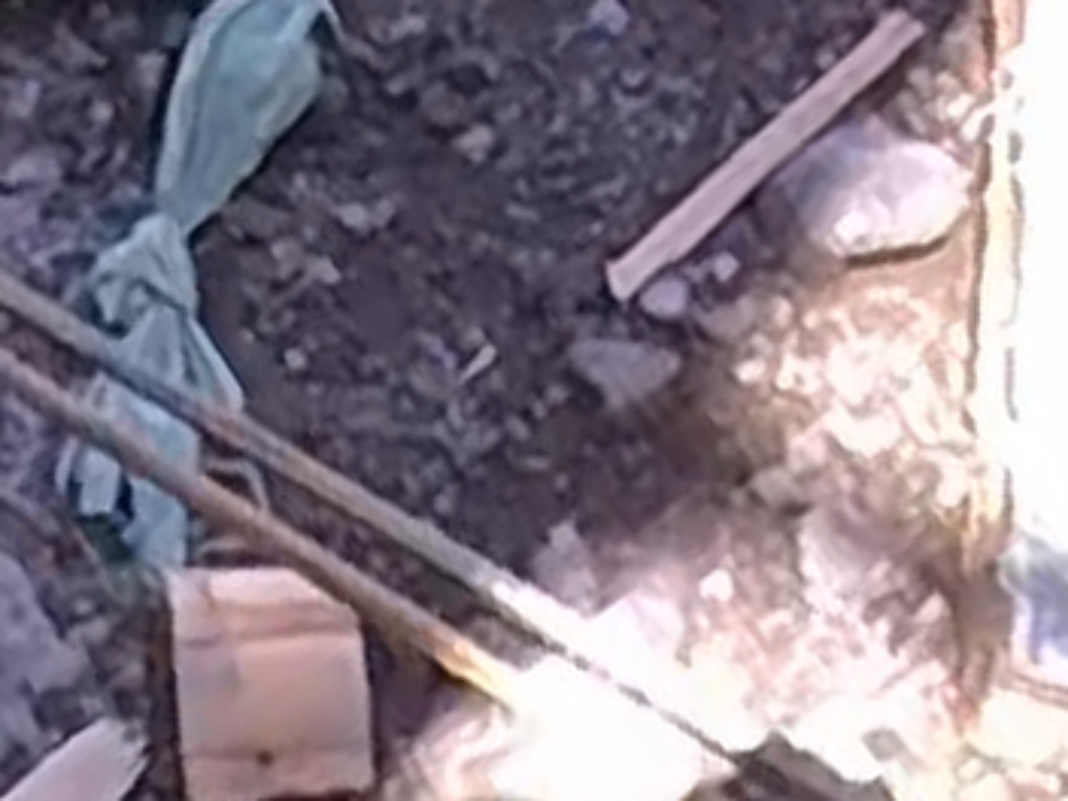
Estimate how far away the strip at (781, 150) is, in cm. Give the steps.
Edge pixels: (610, 295), (916, 19)
Real size ≈ 14.6 cm
Size in pixels = √((916 − 610)² + (295 − 19)²) = 412 px
Focal length ≈ 2380 px
Distance from the camera = focal length × real size ÷ size in pixels = 2380 × 14.6 ÷ 412 = 84.3 cm
